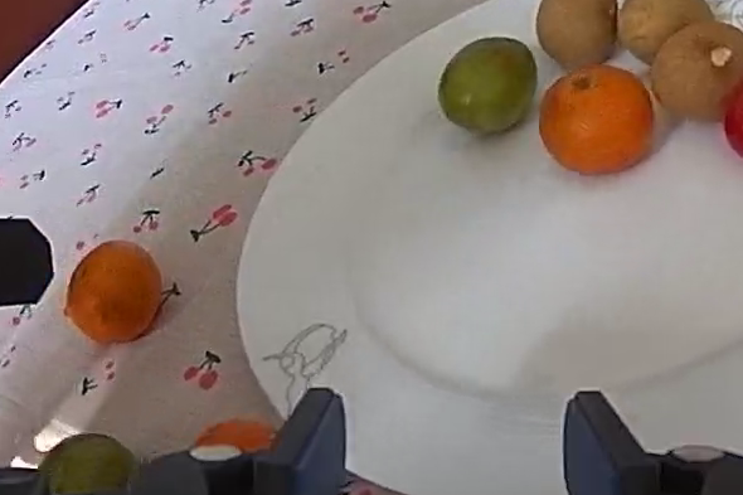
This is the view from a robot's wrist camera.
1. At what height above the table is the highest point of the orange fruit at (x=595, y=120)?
2.6 cm
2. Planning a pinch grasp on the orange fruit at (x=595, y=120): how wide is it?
3.1 cm
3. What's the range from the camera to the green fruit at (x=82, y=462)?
21.7 cm
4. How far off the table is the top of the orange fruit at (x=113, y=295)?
2.3 cm
